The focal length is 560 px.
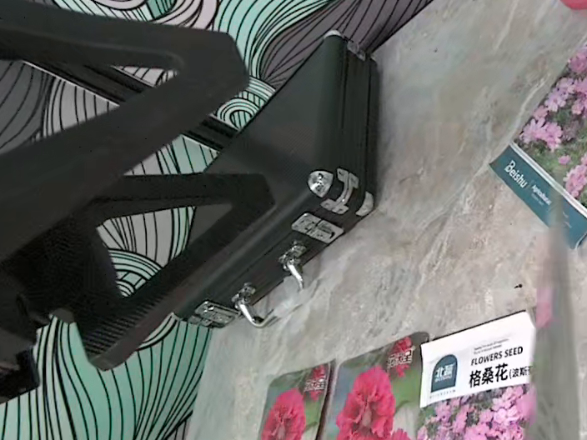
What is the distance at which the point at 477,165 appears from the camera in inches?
16.96

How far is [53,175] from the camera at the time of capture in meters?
0.15

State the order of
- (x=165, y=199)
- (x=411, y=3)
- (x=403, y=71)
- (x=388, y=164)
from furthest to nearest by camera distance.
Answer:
(x=411, y=3)
(x=403, y=71)
(x=388, y=164)
(x=165, y=199)

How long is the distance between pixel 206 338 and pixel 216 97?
0.68 m

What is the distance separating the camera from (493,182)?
0.41 m

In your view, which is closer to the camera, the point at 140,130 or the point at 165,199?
the point at 140,130

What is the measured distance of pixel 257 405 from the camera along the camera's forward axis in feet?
1.97

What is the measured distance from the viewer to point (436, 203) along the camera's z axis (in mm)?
460

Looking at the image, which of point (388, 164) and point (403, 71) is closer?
point (388, 164)

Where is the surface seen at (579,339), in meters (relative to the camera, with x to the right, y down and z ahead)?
(0.156, 0.064, 0.287)

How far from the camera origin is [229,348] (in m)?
0.71

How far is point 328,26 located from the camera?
73.2 centimetres

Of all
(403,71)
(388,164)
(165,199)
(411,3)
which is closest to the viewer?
(165,199)

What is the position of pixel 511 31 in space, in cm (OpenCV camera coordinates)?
(18.1, -15.3, 45.6)

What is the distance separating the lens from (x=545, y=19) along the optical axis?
421 mm

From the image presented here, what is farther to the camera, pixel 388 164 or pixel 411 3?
pixel 411 3

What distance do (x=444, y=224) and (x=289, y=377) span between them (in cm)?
21.1

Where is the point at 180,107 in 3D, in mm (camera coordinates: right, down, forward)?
(-26, -27, 167)

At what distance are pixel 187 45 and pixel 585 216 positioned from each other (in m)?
0.24

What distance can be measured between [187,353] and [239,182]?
23.41 inches

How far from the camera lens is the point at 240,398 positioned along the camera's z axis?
2.093ft

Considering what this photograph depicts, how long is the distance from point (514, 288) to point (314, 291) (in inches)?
10.46

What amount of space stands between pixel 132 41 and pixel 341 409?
0.35m
